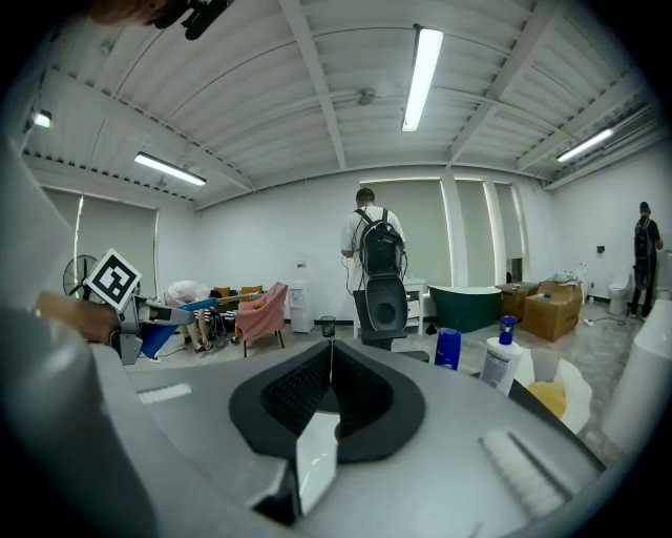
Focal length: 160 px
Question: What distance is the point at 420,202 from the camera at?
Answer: 245 cm.

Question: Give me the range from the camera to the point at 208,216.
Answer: 314 cm.

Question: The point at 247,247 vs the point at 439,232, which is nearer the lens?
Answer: The point at 439,232.

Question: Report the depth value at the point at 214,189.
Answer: 271 cm.

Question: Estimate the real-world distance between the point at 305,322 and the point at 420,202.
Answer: 276 cm.

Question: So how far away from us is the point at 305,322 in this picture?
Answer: 234 cm.

